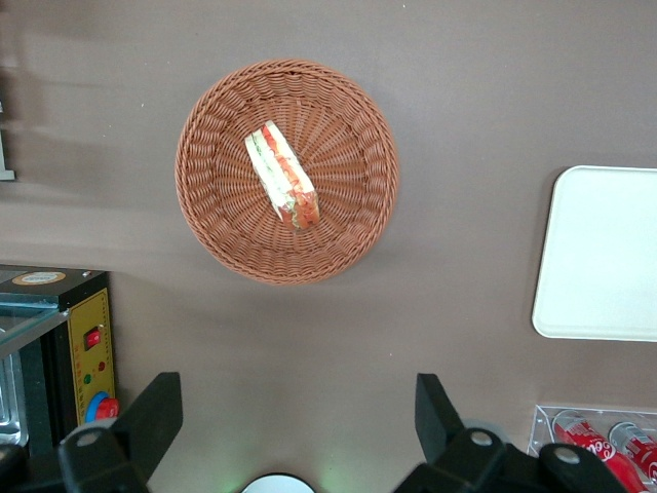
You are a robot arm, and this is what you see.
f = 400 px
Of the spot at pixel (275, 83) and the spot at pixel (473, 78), the spot at pixel (473, 78) is lower.
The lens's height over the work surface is 0.585 metres.
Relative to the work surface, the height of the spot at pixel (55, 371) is 0.135 metres.
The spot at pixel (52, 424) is 0.143 metres above the work surface.
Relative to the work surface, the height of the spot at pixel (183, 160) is 0.057 metres.
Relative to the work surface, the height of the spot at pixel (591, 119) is 0.000 metres.
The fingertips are 0.438 metres off the work surface.
